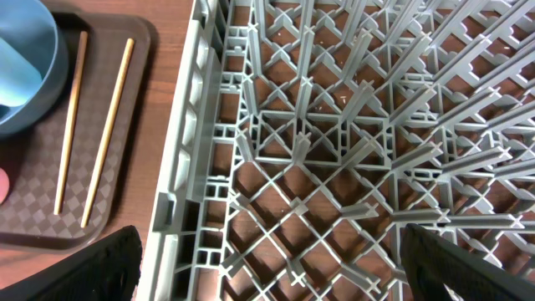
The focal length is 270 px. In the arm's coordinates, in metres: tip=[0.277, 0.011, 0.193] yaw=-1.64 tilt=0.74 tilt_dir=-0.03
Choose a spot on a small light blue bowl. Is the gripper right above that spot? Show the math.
Small light blue bowl: at (30, 33)
Spot straight below the gripper: (272, 241)
Gap right in the image ≈ -0.316 m
Gap up in the image ≈ 0.257 m
Image right, in the arm's axes = (cos(yaw), sin(yaw)) = (cos(-1.64), sin(-1.64)) = (-0.069, -0.998)
Image up, in the arm's axes = (-sin(yaw), cos(yaw)) = (0.998, -0.069)
Move = gap right × image right + gap up × image up = -0.316 × (-0.069, -0.998) + 0.257 × (0.998, -0.069) = (0.278, 0.298) m
New position = tip + move = (0.277, 0.011) + (0.278, 0.298) = (0.555, 0.309) m
Length of the move = √(0.278² + 0.298²) = 0.408 m
Lined up (within 0.02 m)? 0.408 ≥ 0.02, so no
